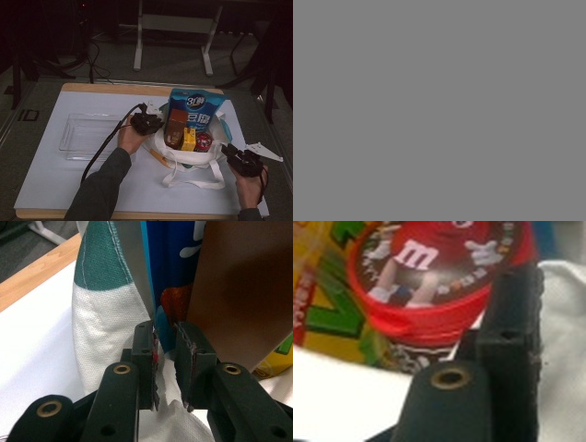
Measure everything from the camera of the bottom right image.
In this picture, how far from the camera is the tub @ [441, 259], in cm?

Approx. 15.6 centimeters

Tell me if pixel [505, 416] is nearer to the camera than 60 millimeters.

No

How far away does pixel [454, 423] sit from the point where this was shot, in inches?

Approx. 2.5 inches

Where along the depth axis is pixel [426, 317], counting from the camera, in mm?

Approx. 149 millimeters

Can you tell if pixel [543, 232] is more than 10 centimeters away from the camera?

Yes

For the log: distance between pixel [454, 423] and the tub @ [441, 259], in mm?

Approx. 99 millimeters

